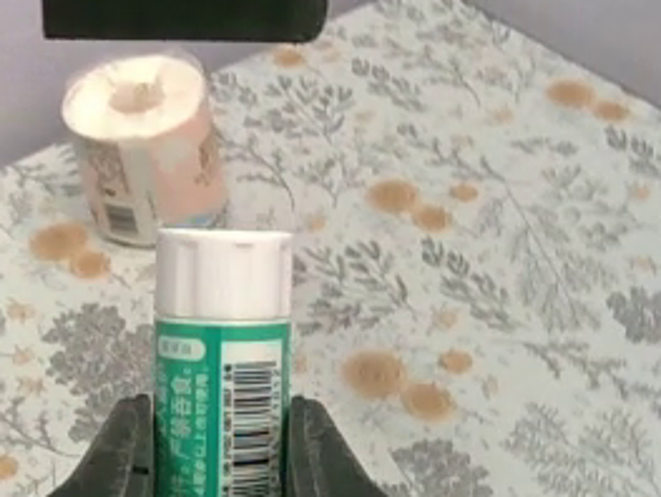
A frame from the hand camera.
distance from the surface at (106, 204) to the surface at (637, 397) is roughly sixteen inches
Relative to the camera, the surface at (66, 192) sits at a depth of thirty-two inches.
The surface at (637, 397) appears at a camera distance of twenty-five inches.
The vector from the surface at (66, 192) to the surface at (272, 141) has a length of seven inches.
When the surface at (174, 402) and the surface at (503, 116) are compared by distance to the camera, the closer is the surface at (174, 402).
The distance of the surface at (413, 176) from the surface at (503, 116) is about four inches.
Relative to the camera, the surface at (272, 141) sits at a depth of thirty-three inches.
